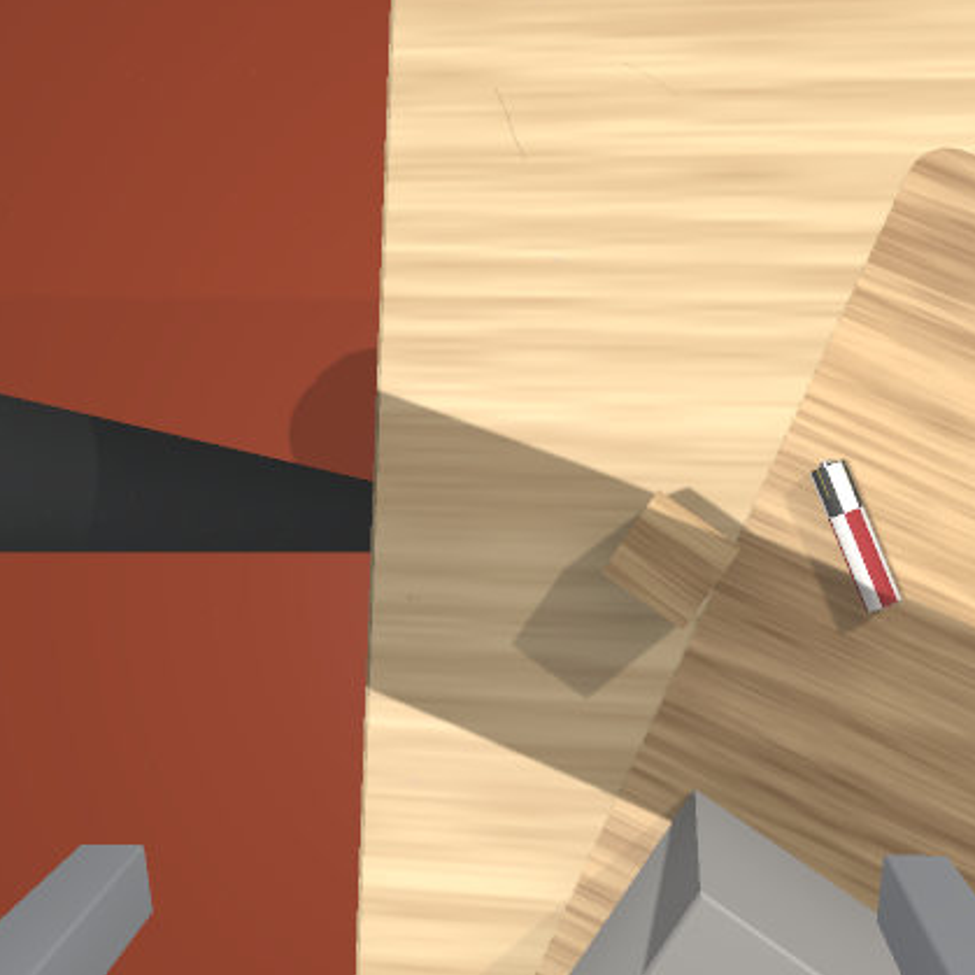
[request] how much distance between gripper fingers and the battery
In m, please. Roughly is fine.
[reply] 0.17 m.
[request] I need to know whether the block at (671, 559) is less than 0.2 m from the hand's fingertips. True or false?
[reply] True.
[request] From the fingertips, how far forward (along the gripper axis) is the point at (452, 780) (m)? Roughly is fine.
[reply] 0.15 m.
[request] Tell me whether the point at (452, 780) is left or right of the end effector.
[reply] Left.
